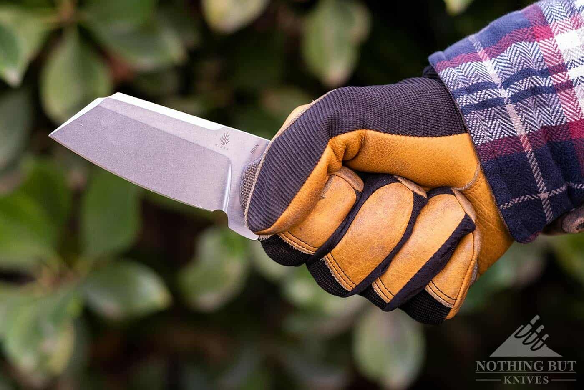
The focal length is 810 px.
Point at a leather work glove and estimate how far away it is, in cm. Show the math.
Pixel: (371, 197)
Edge pixels: (270, 143), (497, 258)
Size in pixels = √((497 - 270)² + (258 - 143)²) = 254 px
Real size ≈ 11.3 cm
Distance from the camera = focal length · real size / size in pixels = 810 · 11.3 / 254 = 36.0 cm
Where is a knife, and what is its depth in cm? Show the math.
Pixel: (166, 152)
Edge pixels: (70, 118), (240, 178)
Size in pixels = √((240 - 70)² + (178 - 118)²) = 180 px
Real size ≈ 8.1 cm
Distance from the camera = focal length · real size / size in pixels = 810 · 8.1 / 180 = 36.5 cm
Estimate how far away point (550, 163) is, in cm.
35.3
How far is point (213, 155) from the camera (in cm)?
36.6
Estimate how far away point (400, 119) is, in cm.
35.3
